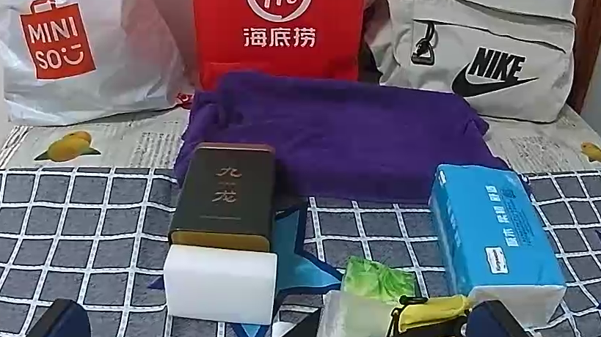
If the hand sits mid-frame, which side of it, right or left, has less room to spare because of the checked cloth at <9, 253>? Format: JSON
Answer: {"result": "left"}
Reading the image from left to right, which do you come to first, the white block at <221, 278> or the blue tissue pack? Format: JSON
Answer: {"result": "the white block"}
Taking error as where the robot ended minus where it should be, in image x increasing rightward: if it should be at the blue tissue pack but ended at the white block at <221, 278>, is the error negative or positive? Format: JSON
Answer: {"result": "negative"}
